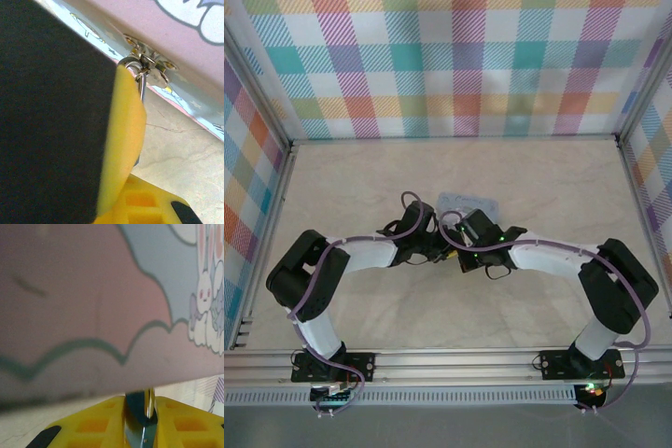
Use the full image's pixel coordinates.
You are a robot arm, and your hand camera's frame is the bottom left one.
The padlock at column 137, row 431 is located 1.5 centimetres from the end effector's fingertips.
